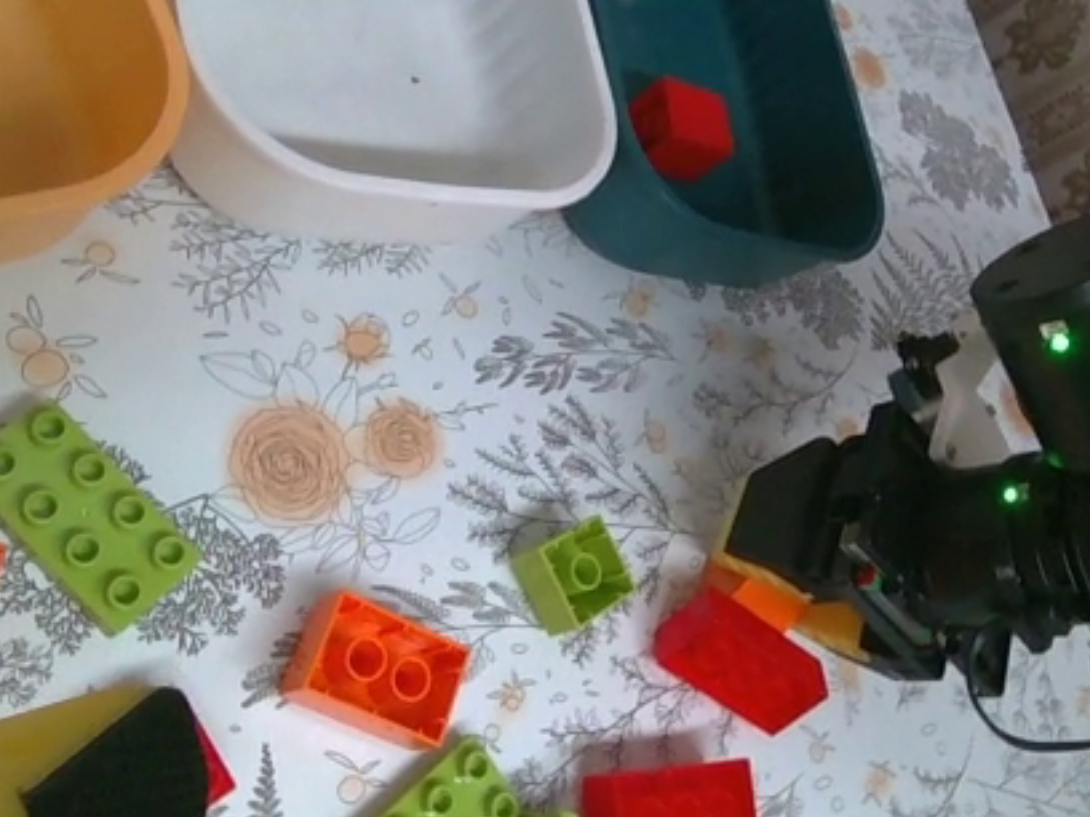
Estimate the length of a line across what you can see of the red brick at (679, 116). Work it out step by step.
Physical size ≈ 4.9 cm
Endpoints: (660, 79), (707, 172)
Size in the image = √((707 - 660)² + (172 - 79)²) = 104 px
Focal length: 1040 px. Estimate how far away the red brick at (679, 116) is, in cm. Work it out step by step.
Distance from the camera = focal length · physical size / size in the image = 1040 · 4.9 / 104 = 49.0 cm
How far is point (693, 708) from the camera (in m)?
0.41
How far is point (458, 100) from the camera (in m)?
0.44
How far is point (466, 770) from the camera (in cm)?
32.6
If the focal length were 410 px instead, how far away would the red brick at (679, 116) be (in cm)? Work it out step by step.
Distance from the camera = focal length · physical size / size in the image = 410 · 4.9 / 104 = 19.3 cm
